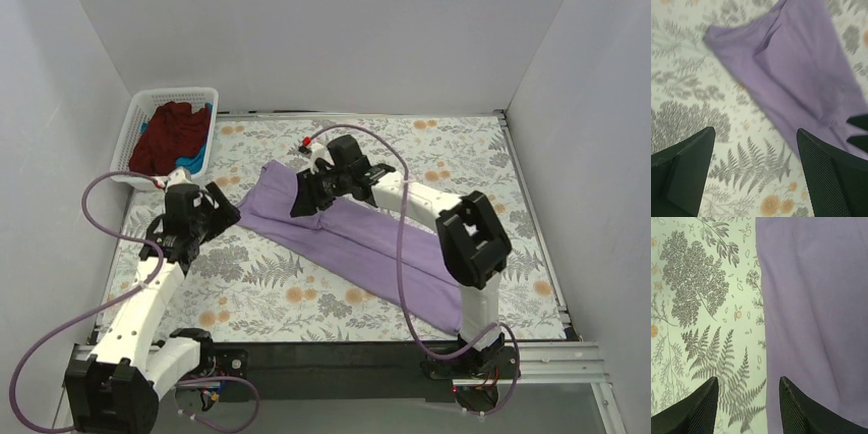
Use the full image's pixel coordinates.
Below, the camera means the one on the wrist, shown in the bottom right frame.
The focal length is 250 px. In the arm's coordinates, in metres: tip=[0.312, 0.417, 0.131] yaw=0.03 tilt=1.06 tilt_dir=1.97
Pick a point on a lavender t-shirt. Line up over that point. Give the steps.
Lavender t-shirt: at (853, 309)
Where the gripper would land: (812, 376)
Error right in the picture ≈ 0.040 m
Error up in the picture ≈ 0.061 m
Picture right, in the arm's axes = (cos(yaw), sin(yaw)) = (cos(0.03), sin(0.03)) = (1.000, 0.030)
Picture up, in the arm's axes = (-sin(yaw), cos(yaw)) = (-0.030, 1.000)
Move = error right × picture right + error up × picture up = 0.040 × (1.000, 0.030) + 0.061 × (-0.030, 1.000) = (0.038, 0.062) m
New position = tip + move = (0.312, 0.417) + (0.038, 0.062) = (0.350, 0.479) m
Length of the move = √(0.038² + 0.062²) = 0.073 m
Already lined up (within 0.02 m)? 0.073 ≥ 0.02, so no
